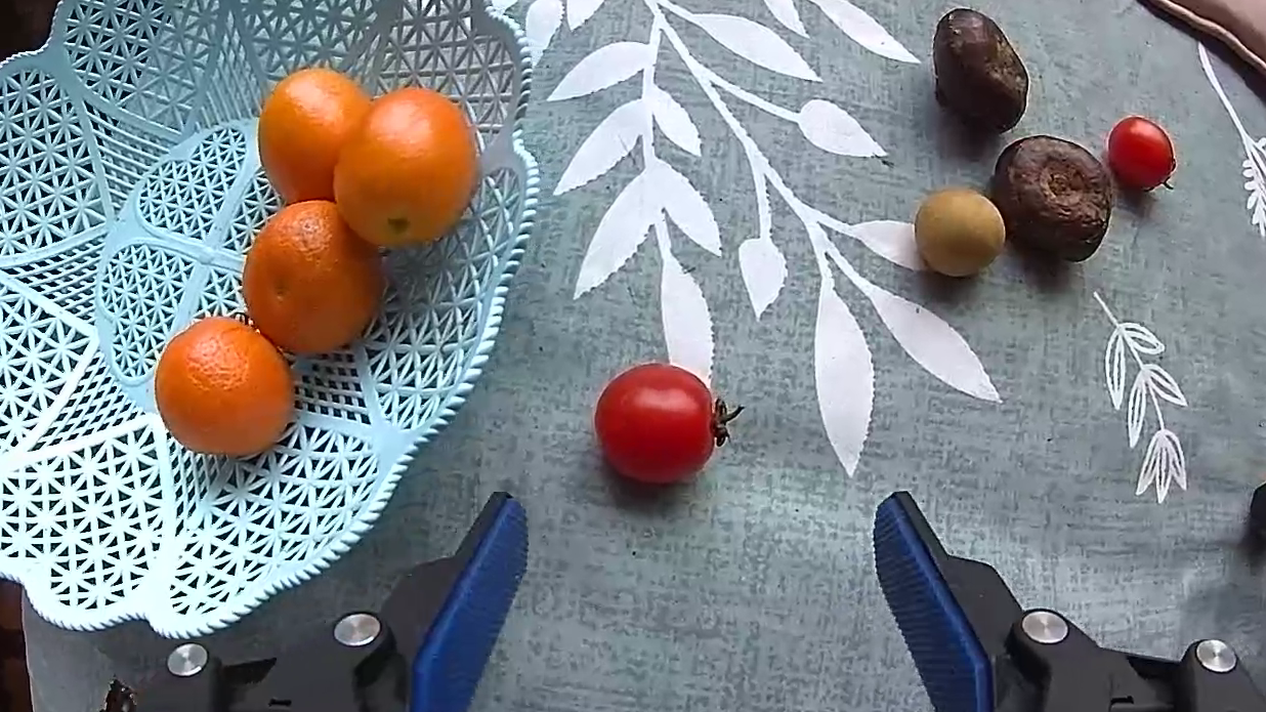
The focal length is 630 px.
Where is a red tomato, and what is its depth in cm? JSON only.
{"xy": [657, 424], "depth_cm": 14.2}
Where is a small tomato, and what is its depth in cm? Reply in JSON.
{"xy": [1139, 153], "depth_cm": 18.2}
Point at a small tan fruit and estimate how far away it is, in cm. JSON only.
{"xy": [959, 229], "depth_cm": 16.4}
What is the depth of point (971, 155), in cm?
19.3
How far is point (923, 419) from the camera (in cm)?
17.0
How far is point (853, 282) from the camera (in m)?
0.177
